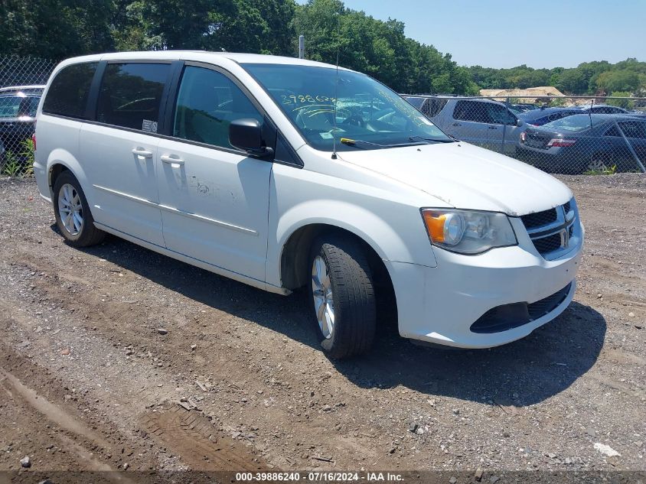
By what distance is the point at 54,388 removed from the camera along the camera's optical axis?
3501mm

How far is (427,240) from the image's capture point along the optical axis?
3.27 meters

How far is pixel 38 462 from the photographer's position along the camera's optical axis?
9.42 ft

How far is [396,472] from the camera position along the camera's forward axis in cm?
284

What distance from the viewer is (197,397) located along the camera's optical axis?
3438 millimetres

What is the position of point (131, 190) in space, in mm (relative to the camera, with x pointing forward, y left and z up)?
(4943, 1649, 441)

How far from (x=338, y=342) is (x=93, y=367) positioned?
1611 millimetres

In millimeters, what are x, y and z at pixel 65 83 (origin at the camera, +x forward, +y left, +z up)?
(5849, 2621, 1612)

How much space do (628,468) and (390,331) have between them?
70.4 inches

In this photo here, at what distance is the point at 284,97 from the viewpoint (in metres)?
4.13

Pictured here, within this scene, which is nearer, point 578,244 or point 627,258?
point 578,244

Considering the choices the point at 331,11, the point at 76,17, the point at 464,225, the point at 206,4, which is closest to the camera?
the point at 464,225

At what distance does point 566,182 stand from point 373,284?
8.69 m

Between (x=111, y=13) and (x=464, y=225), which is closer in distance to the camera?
(x=464, y=225)

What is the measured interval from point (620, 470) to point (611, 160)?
10.9m

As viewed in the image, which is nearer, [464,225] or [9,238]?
[464,225]

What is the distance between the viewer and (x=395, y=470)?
286 centimetres

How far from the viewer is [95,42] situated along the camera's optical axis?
33.6 meters

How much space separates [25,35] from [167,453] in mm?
31120

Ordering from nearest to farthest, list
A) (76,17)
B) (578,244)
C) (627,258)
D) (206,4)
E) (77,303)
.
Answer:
(578,244)
(77,303)
(627,258)
(76,17)
(206,4)

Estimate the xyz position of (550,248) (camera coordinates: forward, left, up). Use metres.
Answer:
(3.63, -1.44, -0.04)

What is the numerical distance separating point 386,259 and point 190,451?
4.94ft

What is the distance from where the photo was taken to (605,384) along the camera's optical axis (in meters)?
3.60
